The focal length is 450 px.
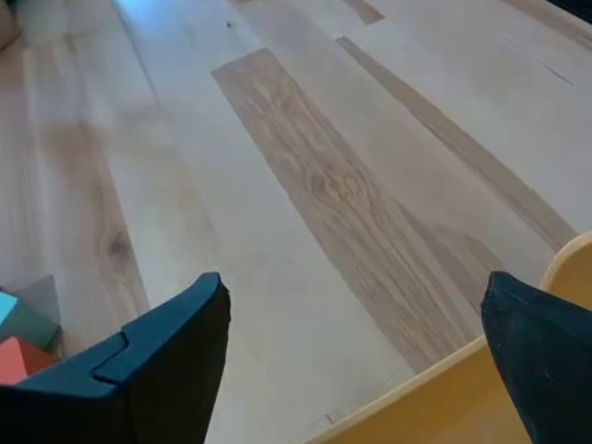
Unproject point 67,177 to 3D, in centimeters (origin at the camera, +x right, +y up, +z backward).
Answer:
(-14.7, 2.9, -29.3)

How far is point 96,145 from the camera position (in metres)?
0.31

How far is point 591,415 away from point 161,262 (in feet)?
0.68

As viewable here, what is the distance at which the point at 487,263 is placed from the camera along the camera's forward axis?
0.673 ft

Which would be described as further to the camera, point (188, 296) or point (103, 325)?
point (103, 325)

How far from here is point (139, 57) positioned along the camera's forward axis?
0.36m

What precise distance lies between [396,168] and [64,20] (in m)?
0.36

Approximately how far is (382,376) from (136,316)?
0.400 feet

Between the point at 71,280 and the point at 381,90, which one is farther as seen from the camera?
the point at 381,90

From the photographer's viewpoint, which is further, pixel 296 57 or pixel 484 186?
pixel 296 57

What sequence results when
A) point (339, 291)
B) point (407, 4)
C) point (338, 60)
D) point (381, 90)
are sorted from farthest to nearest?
point (407, 4)
point (338, 60)
point (381, 90)
point (339, 291)

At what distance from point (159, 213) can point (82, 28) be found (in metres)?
0.25

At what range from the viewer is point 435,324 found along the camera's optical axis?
0.633ft

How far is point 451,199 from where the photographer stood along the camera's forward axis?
0.752ft

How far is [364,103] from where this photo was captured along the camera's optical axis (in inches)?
11.16

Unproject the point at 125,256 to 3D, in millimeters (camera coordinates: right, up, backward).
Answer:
(-92, -19, -246)

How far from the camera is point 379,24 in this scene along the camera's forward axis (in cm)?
33.0

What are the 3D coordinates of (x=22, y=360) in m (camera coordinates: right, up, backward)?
(-0.110, -0.056, -0.184)

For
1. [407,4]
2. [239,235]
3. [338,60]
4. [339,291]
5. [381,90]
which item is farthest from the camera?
[407,4]

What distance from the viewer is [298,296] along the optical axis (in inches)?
8.38

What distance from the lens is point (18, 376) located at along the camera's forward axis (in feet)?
0.59

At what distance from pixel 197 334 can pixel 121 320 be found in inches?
6.24

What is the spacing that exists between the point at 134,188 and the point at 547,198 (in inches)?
9.10
